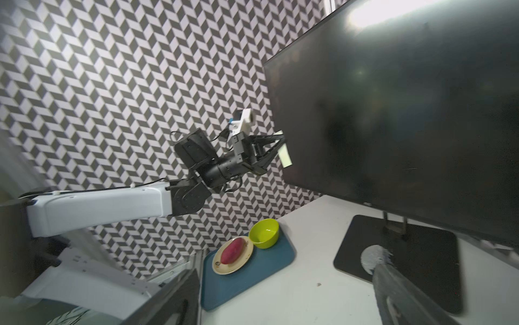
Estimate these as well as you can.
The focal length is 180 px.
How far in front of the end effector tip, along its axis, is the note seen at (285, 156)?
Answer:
0.318 meters along the approach axis.
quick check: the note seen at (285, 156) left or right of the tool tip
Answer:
Right, that's it.
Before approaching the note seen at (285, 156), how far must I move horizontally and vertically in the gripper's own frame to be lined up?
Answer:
The gripper should go 0.027 meters right and 0.073 meters down.
